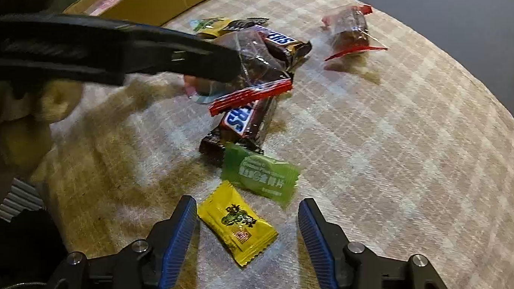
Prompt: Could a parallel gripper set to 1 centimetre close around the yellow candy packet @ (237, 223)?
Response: no

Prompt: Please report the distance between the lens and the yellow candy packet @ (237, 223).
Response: approximately 12.2 centimetres

